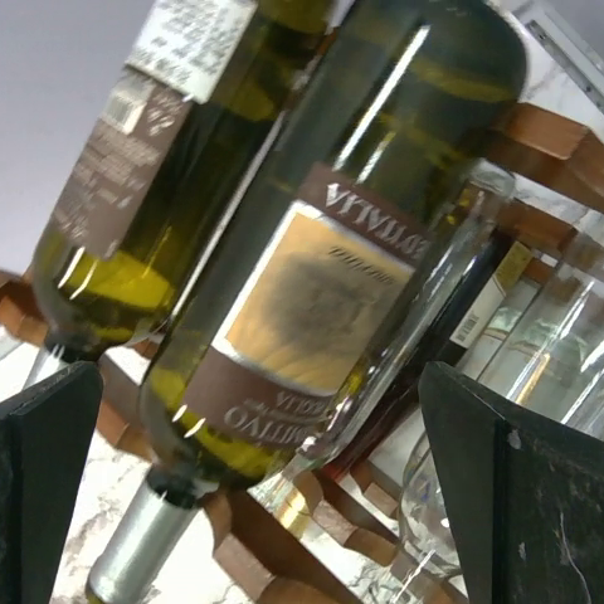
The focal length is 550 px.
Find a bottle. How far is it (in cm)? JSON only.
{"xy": [420, 72], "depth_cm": 17.8}
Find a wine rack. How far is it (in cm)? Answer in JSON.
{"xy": [546, 147], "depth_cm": 20.0}
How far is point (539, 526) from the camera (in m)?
0.083
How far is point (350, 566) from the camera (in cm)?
45.4
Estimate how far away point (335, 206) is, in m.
0.185
